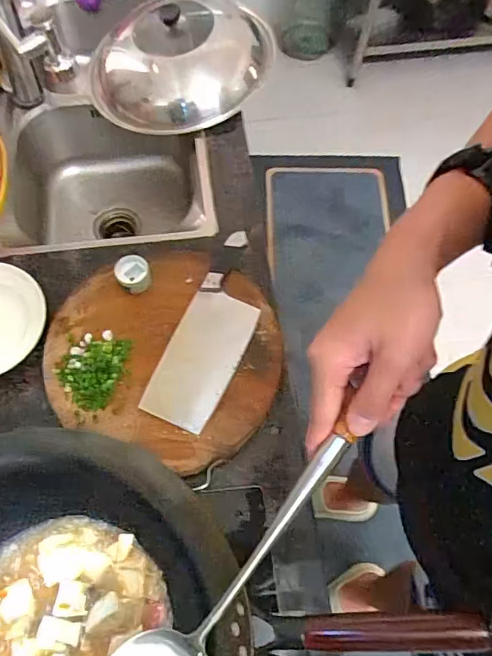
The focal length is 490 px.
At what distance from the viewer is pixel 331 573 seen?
1.316 meters

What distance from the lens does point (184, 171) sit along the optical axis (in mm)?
1136

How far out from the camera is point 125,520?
0.545m

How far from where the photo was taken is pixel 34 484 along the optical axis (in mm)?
537

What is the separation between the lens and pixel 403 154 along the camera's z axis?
2159 millimetres

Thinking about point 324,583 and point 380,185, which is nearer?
point 324,583

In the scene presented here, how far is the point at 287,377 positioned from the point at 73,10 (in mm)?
1106

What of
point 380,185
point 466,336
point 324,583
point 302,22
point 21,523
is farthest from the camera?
point 302,22

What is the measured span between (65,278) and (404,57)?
215.9 cm

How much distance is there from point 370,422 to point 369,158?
1.978m

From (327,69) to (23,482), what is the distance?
2.324m

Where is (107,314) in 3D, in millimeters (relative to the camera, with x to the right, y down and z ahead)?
(-210, -18, 723)

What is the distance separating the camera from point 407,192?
6.945 feet

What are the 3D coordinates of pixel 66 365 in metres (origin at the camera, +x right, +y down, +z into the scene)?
(-0.259, 0.054, 0.675)

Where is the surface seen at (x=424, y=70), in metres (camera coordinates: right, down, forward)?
(0.820, -1.192, 2.495)

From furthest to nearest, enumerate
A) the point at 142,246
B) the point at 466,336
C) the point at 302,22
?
the point at 302,22, the point at 142,246, the point at 466,336

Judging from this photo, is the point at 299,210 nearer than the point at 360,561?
No

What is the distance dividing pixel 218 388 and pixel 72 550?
27.8cm

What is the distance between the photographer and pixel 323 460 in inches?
14.29

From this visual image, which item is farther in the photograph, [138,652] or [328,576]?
[328,576]

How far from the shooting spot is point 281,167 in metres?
2.021

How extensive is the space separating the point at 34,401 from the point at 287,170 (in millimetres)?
1589

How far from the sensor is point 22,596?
1.591ft
